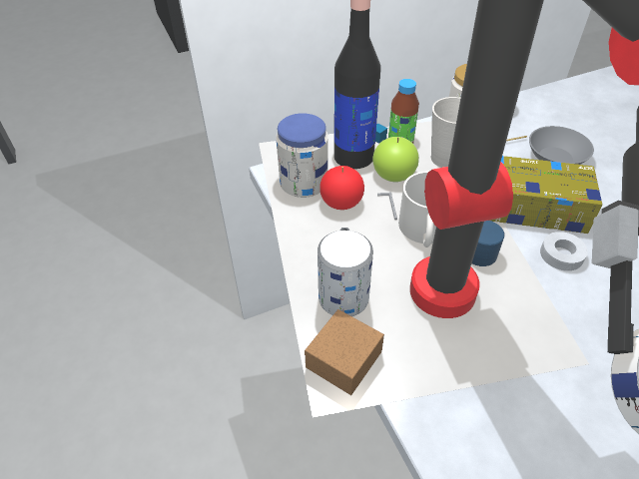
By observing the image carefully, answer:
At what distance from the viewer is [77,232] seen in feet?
7.211

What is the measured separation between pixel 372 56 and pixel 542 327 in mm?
483

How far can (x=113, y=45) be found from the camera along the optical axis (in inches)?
129.08

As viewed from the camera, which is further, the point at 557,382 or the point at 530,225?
the point at 530,225

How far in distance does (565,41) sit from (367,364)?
1363mm

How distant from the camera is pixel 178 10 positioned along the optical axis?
303.4 cm

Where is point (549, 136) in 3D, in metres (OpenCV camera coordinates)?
(0.438, -0.197, 1.028)

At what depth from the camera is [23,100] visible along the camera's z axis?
9.429 feet

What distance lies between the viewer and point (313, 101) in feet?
4.529

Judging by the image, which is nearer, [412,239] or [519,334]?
[519,334]

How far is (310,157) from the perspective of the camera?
875mm

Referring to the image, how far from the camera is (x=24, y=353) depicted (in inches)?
71.27

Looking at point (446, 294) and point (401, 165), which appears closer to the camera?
point (446, 294)

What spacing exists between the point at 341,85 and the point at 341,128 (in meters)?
0.083

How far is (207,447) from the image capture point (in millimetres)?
1585

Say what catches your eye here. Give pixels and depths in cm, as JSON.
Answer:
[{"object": "jar", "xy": [302, 154], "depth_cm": 86.8}, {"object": "box", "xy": [343, 351], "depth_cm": 68.2}]

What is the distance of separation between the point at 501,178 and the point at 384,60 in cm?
85.6

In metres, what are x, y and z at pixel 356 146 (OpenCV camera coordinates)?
(0.066, -0.166, 0.958)
